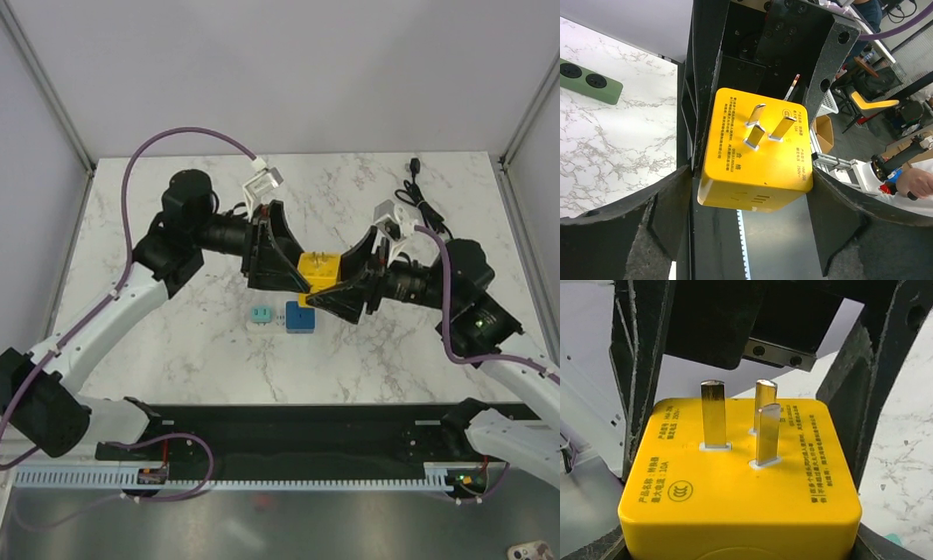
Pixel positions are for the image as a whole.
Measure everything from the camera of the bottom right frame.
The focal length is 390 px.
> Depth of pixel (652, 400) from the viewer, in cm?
13.1 centimeters
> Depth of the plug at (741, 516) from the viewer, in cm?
8.9 centimeters
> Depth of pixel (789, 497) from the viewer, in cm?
9.4 centimeters
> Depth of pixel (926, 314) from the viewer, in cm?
14.9 centimeters
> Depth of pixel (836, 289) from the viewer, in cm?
16.5 centimeters
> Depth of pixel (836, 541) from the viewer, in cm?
9.2 centimeters
